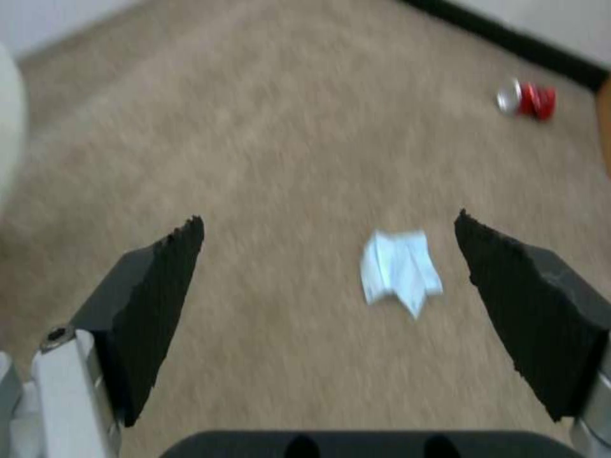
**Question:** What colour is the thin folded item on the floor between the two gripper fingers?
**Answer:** Light blue

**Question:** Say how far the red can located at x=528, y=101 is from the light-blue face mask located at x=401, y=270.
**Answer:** 21.3 inches

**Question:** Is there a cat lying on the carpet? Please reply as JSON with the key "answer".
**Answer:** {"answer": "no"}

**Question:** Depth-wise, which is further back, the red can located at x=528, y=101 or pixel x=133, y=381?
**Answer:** The red can located at x=528, y=101

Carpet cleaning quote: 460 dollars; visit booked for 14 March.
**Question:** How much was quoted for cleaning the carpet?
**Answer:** The carpet cleaning was quoted at 460 dollars.

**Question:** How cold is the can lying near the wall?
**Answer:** Can't tell from the photo

